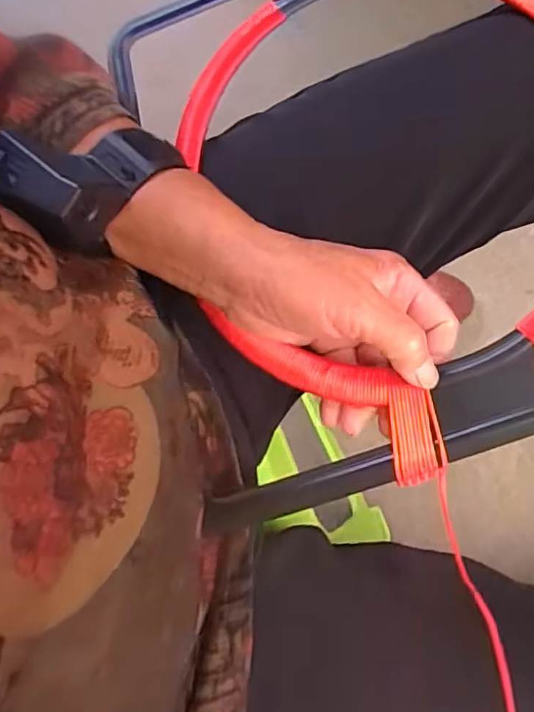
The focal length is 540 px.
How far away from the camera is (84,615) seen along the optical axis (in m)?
0.253

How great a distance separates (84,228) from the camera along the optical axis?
0.862 ft

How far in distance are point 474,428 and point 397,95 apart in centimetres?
20.2

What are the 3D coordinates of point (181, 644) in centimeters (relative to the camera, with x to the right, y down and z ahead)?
(-2.8, 11.3, 30.4)

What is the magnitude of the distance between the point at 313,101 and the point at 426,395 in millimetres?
196

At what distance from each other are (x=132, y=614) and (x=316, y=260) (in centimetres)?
15.1

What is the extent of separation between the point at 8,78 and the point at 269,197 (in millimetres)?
153

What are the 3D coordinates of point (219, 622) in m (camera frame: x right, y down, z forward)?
(-0.013, 0.117, 0.331)

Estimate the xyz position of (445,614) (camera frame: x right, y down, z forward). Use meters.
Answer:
(0.130, 0.162, 0.421)

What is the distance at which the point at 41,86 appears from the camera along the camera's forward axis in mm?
295

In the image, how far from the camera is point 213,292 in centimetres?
29.5

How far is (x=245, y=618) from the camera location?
0.329 metres

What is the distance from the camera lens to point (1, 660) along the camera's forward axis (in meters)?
0.232

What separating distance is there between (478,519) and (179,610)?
487 millimetres

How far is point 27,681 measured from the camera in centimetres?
24.0

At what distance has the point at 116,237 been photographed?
30.3 centimetres

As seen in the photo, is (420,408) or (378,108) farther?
(378,108)

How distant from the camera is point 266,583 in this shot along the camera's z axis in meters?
0.449

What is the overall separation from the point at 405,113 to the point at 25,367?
0.780ft
